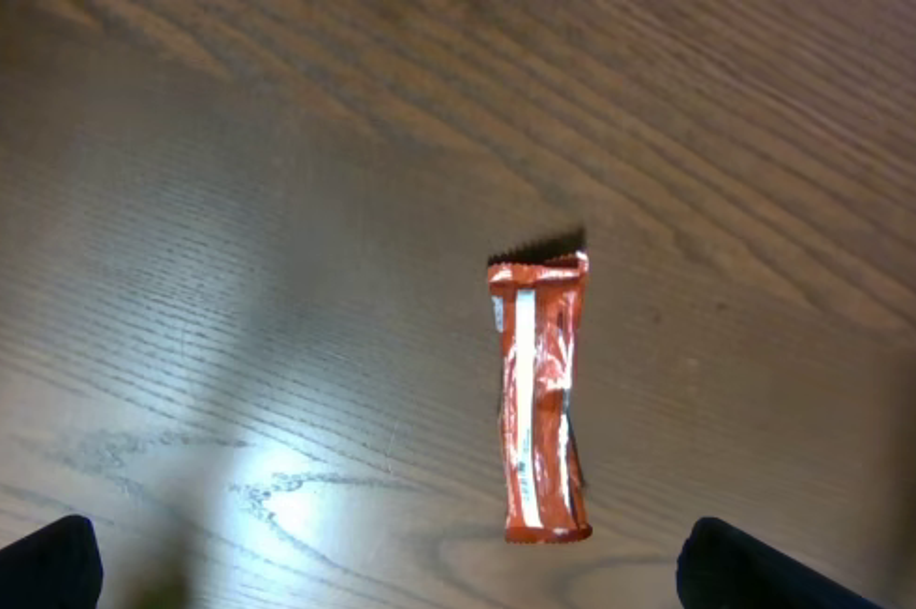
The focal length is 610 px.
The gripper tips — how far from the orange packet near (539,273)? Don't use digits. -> Two hundred forty-two millimetres
